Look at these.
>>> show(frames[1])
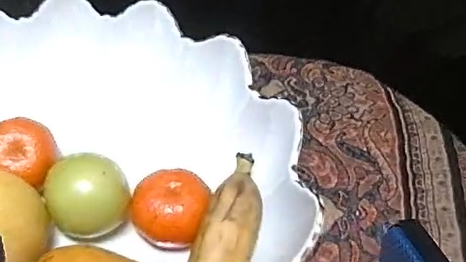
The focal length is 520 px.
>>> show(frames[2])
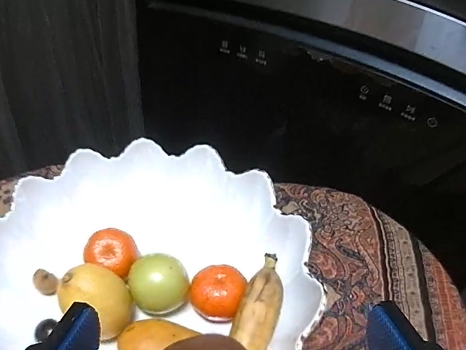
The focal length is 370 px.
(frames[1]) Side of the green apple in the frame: left.
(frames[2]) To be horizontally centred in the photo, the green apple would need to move right.
